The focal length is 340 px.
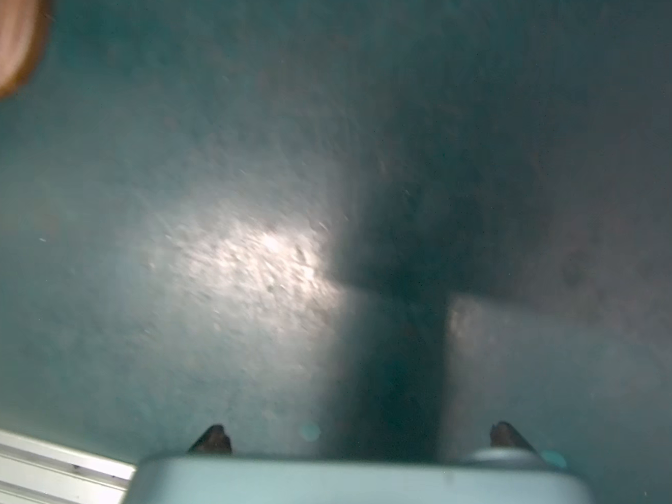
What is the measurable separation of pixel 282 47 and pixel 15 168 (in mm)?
131

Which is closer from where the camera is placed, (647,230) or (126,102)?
(647,230)

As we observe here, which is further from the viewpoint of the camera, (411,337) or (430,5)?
(411,337)

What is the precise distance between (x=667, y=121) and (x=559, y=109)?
0.113 feet

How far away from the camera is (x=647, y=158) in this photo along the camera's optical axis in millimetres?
109

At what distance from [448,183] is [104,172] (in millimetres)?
142

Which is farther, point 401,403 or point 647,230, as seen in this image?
point 401,403

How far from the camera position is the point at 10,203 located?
166mm

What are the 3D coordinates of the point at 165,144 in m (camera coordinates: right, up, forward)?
(-0.068, 0.041, 0.142)

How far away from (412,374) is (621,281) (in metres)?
0.087

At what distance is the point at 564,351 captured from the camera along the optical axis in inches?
5.24

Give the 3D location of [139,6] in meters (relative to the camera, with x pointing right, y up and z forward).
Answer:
(-0.071, 0.084, 0.129)

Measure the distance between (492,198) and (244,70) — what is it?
3.96 inches

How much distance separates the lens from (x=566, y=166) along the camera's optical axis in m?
0.114

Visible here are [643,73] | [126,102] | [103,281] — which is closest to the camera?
[643,73]

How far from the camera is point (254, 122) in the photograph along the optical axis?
0.133 m

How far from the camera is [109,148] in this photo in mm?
148

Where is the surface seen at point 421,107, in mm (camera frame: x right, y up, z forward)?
(31, 48, 119)

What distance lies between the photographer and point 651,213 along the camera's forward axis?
0.371 feet

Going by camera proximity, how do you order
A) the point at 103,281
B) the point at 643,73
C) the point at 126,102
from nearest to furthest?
the point at 643,73
the point at 126,102
the point at 103,281

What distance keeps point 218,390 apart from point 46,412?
10.9 centimetres

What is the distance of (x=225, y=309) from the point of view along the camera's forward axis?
0.159 m

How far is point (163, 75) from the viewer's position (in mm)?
134
